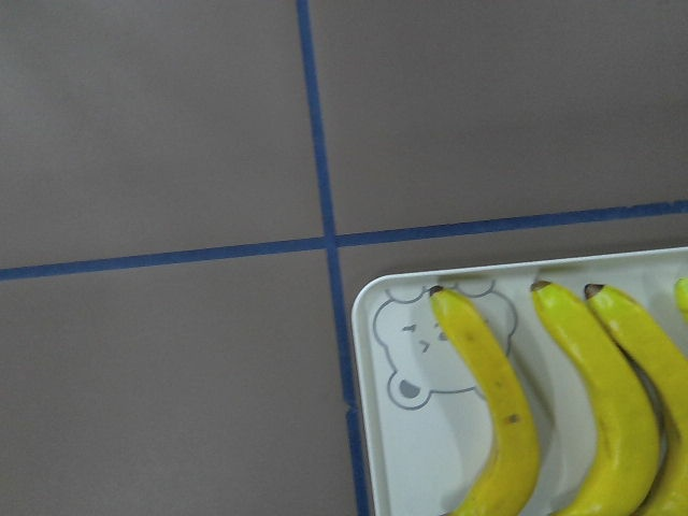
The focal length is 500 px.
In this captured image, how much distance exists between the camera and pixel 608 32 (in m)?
0.391

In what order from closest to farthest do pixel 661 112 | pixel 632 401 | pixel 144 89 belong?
pixel 632 401 → pixel 661 112 → pixel 144 89

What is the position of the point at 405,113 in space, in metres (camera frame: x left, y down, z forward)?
(-0.050, -0.120, 0.405)

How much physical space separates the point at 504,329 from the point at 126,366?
12.44 inches

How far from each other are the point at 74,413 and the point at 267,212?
0.241 meters

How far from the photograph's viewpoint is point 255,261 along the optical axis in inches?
16.38

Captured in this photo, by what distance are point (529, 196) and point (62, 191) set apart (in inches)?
15.43

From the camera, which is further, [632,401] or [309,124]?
[309,124]

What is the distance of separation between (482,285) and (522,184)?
0.086 meters

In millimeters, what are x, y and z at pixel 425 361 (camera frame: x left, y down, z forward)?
(-65, 81, 401)

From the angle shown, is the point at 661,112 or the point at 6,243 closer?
the point at 661,112

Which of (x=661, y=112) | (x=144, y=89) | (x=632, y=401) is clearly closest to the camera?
(x=632, y=401)

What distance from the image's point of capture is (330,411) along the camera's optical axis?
0.409 meters

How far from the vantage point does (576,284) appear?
1.287 feet

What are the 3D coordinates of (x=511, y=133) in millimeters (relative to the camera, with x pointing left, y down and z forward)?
(-132, -101, 397)

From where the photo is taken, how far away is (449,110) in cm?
40.2

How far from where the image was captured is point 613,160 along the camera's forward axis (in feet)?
1.280

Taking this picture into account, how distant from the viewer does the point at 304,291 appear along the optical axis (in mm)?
412

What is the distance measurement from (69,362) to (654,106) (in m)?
0.523

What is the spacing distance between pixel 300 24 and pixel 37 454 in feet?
1.416

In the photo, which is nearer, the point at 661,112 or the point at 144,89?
the point at 661,112

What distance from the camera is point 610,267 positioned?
1.280ft

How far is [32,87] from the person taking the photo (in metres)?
0.436
